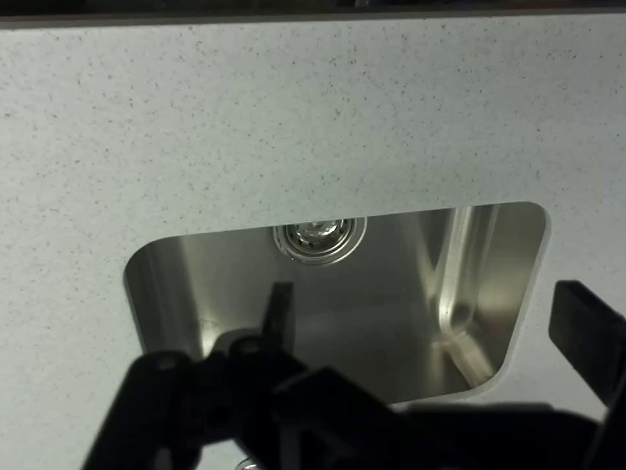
[request] What's the camera depth reading for the spot at (428, 396) in millimeters? Return JSON.
[reply] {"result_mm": 578}
[request] What's the camera depth reading for the spot at (71, 43) in millimeters? Return JSON.
[reply] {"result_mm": 289}
[request] What's the camera depth reading for the spot at (143, 395) in millimeters? Return JSON.
[reply] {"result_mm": 99}
[request] What's the camera depth reading for the spot at (426, 91) in millimeters? Return JSON.
[reply] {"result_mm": 343}
[request] What's the camera depth reading for the spot at (236, 170) in millimeters? Return JSON.
[reply] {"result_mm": 352}
